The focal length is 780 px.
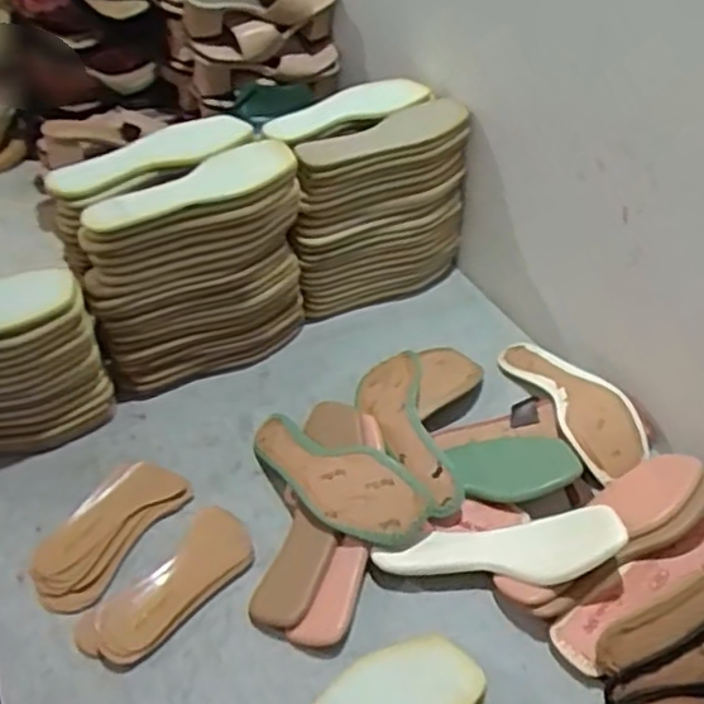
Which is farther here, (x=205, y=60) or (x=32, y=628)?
(x=205, y=60)

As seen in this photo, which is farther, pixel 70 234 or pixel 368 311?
pixel 368 311

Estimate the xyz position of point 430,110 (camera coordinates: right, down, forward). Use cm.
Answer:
(10.3, -31.8, 101.7)

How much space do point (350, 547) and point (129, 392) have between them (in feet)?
1.088

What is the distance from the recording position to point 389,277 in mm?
1069

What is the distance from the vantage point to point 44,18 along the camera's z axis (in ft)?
3.711

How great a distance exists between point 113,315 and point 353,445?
29.5 cm

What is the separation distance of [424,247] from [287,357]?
0.244 metres

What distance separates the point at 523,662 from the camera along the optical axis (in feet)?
2.321

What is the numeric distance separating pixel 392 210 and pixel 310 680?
1.876 ft

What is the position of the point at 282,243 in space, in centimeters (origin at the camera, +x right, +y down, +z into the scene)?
(-8.3, -13.0, 92.7)

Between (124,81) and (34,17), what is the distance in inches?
6.68

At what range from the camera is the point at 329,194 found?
93.8cm

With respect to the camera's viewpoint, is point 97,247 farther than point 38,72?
No

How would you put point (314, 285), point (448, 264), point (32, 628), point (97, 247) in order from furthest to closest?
point (448, 264) > point (314, 285) > point (97, 247) > point (32, 628)

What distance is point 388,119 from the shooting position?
1.016m

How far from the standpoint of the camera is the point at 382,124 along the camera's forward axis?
1.006m

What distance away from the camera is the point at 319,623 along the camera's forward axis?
0.708 m

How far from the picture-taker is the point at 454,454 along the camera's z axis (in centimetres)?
86.5

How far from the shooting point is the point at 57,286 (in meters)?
0.770

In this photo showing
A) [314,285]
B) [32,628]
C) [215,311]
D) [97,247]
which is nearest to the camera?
[32,628]

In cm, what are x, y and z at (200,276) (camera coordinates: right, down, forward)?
(-17.0, -8.5, 86.9)

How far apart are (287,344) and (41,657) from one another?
46.9cm
